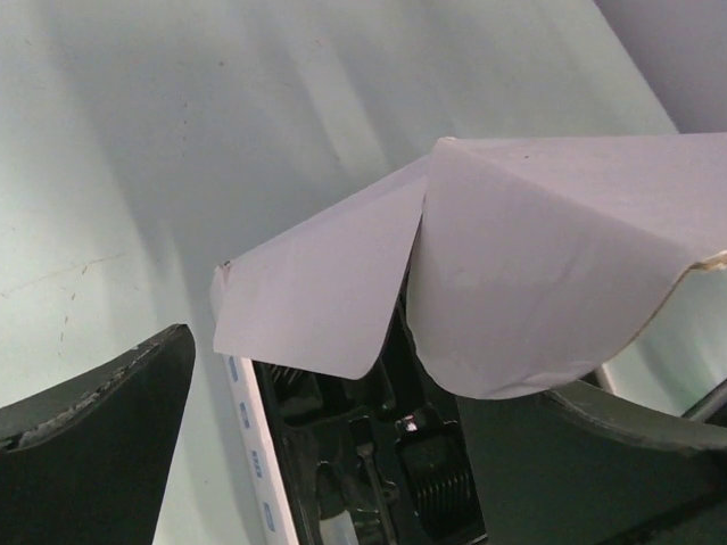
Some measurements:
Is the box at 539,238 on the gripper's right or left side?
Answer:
right
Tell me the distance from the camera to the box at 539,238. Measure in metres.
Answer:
0.089
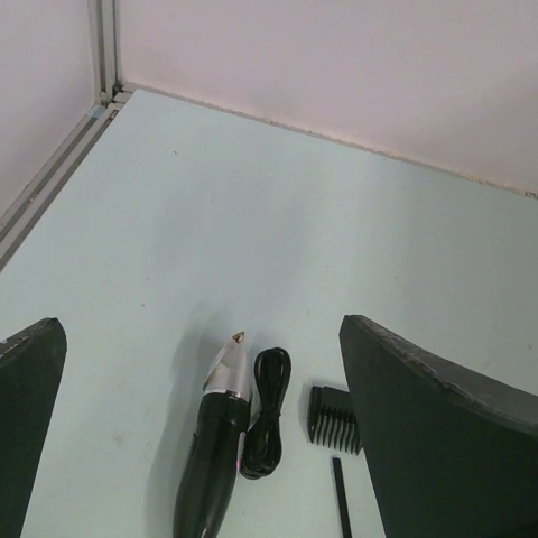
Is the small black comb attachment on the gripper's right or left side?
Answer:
right
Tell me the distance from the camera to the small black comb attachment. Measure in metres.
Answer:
0.400
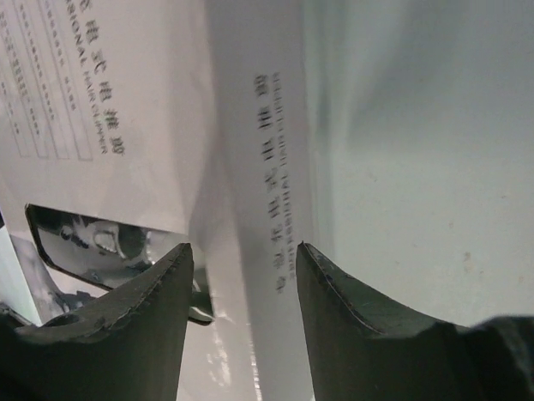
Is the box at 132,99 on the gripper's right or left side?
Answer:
left
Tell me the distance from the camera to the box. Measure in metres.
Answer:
0.134
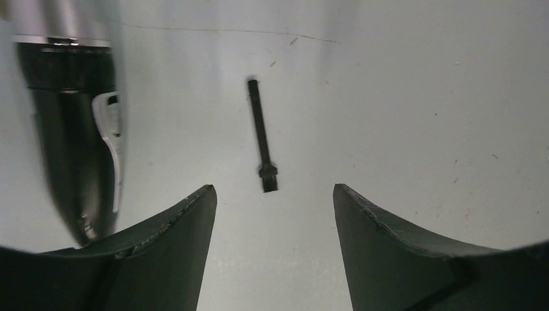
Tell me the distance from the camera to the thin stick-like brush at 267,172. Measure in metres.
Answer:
0.202
